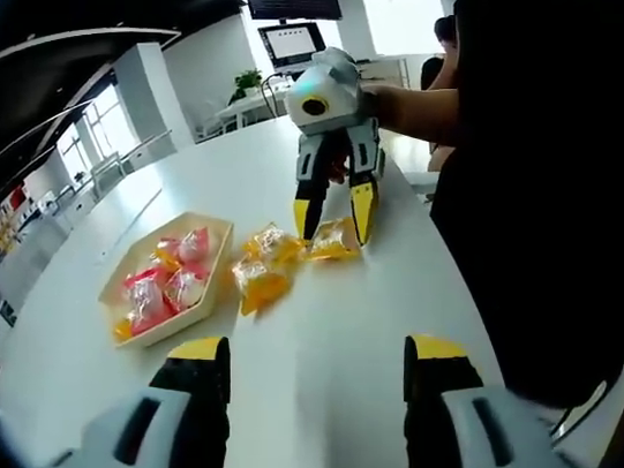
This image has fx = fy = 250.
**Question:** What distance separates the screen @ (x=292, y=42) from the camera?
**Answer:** 83.0 cm from the camera.

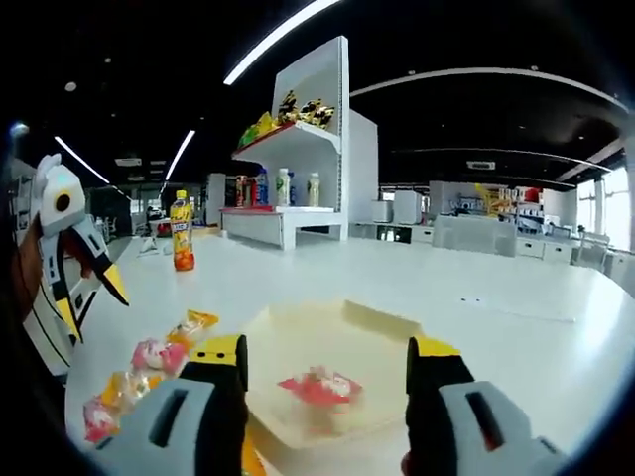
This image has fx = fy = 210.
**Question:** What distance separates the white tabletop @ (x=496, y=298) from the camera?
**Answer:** 31.0 cm from the camera.

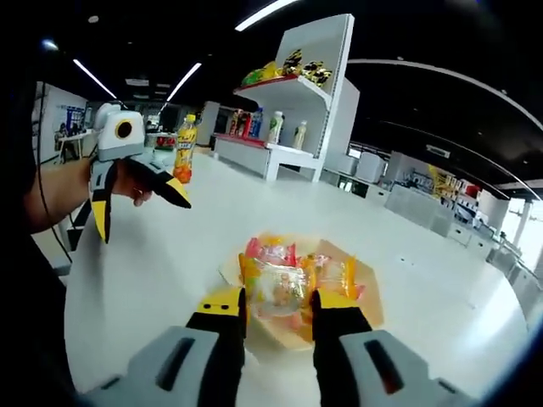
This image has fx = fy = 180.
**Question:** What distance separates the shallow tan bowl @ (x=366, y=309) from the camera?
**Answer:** 17.9 cm from the camera.

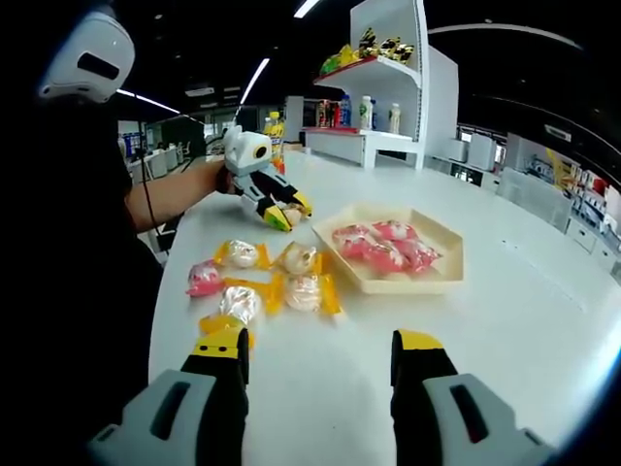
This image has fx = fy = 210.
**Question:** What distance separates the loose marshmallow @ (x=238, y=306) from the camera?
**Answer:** 16.1 cm from the camera.

